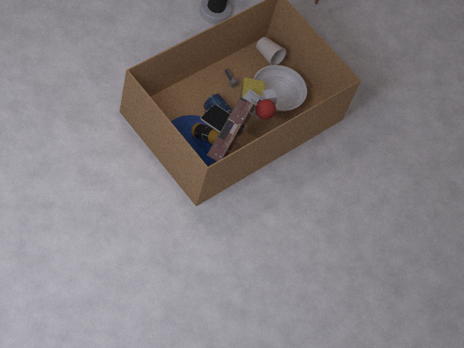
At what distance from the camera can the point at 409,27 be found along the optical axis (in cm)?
378.4

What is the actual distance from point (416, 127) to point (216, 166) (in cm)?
80.2

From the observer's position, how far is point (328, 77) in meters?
3.47

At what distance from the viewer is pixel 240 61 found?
3.57m

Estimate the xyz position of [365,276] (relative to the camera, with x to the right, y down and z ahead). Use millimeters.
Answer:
(398, 305, 3239)

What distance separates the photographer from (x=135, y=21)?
11.756ft

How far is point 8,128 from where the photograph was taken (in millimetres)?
3284

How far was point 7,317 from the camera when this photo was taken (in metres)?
2.97

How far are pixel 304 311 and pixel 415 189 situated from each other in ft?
1.92

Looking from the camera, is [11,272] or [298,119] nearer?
[11,272]

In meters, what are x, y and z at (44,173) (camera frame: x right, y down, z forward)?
(-0.555, -0.001, 3.226)

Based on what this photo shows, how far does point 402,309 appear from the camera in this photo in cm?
320.3

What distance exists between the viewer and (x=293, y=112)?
3.50 m

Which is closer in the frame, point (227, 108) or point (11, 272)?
point (11, 272)

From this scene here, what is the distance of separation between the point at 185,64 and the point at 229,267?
680 millimetres

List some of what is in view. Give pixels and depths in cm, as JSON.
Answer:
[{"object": "bottle", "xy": [204, 133], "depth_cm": 330.4}, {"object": "box", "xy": [231, 130], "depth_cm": 319.4}]

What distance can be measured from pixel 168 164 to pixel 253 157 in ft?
0.84

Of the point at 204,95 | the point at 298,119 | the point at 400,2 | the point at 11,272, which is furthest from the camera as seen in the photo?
the point at 400,2
